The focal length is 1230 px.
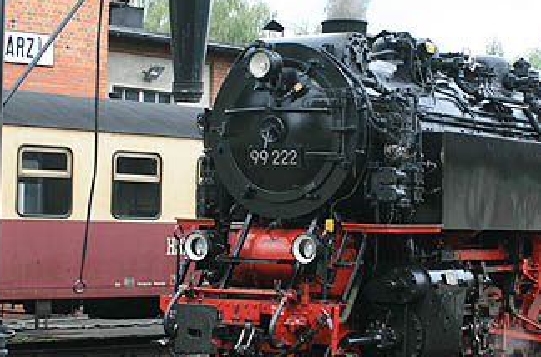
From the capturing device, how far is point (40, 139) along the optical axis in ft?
46.6

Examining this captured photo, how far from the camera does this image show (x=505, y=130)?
1238 cm

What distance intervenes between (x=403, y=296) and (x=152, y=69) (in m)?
15.3

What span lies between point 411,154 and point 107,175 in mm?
5430

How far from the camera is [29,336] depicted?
16876 mm

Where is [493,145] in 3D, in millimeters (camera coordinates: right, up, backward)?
(2072, 303, -11420)

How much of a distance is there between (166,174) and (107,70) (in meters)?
8.66

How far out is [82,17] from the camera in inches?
839

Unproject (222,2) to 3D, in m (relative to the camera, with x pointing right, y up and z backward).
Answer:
(-1.86, 6.90, -48.67)

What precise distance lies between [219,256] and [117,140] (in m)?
4.10

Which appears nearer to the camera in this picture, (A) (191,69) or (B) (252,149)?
(A) (191,69)

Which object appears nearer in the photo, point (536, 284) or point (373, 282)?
point (373, 282)

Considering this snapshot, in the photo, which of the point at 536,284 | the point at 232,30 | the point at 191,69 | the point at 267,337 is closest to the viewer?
the point at 191,69

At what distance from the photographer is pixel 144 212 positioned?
603 inches

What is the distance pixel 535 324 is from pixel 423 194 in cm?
271

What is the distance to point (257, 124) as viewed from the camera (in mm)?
11212

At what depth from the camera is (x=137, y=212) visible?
15.3 meters

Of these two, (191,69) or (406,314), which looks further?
(406,314)

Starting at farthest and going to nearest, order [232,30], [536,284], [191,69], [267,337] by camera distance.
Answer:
[232,30] > [536,284] > [267,337] > [191,69]

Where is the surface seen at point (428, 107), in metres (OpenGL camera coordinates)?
(1.44, 0.65, -11.22)

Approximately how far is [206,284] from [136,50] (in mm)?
14428

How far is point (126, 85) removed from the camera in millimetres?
24795

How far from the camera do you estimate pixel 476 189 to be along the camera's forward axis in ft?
36.7
